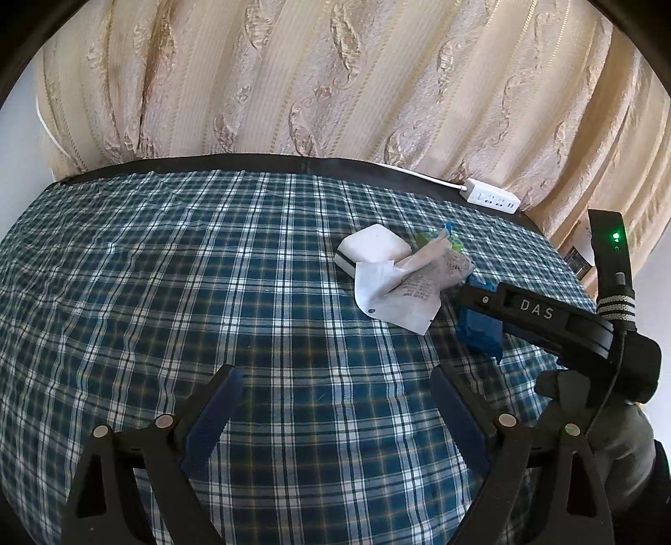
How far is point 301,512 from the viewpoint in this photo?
105 millimetres

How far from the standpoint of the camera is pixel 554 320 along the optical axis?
0.343ft

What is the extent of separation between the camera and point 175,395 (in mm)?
132

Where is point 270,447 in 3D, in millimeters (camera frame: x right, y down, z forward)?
(-39, 88, 128)

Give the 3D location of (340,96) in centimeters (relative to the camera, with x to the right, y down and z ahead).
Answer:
(0.5, -30.3, 31.0)

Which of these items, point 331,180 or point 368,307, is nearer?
point 368,307

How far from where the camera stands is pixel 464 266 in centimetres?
22.2

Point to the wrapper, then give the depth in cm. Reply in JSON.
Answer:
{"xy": [401, 293], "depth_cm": 19.7}

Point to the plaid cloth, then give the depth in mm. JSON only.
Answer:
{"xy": [146, 273], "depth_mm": 184}

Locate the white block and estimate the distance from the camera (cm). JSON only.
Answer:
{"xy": [372, 247], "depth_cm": 22.1}

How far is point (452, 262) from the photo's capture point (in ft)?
0.72

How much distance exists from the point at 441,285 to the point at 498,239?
26.9 centimetres

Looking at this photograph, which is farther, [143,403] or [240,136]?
[240,136]

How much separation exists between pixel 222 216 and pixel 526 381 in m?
0.36

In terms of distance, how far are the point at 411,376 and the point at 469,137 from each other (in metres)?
0.46

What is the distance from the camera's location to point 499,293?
0.14 metres

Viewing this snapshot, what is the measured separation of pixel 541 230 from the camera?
51.7 centimetres

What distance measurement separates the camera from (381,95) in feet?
1.02

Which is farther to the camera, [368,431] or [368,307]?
[368,307]

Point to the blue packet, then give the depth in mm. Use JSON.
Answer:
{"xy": [481, 330], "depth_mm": 193}

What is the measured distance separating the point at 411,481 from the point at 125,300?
9.90 inches
